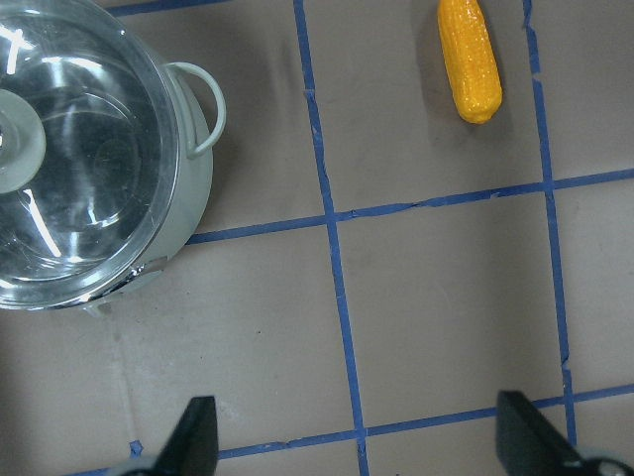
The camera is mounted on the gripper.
If the photo were mistakenly rotated 180 degrees and then flipped left-to-right, which side of centre would the corn be on, left or right?
right
Is the corn inside a full-height crop that spans from the image's left edge to the gripper?
no
If you were moving the pot near (106,139) instead, would you move it right or left, as the camera sees it, to put it dead centre?
right
